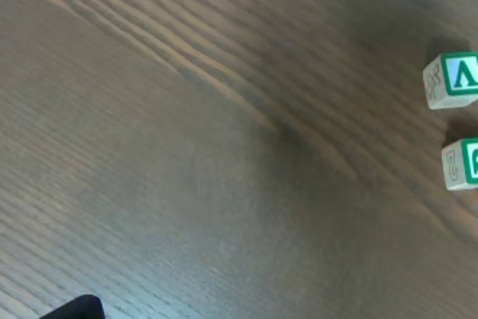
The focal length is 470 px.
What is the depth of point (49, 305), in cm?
27.7
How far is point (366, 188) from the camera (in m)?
0.321
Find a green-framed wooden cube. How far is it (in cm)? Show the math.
Pixel: (475, 155)
Endpoints: (472, 139), (477, 187)
Size in pixels = sqrt((477 - 472)**2 + (187 - 139)**2) = 48 px
True size ~ 3.1 cm
Distance from the camera = focal length * true size / size in pixels = 470 * 3.1 / 48 = 30.4 cm
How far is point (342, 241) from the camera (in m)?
0.312
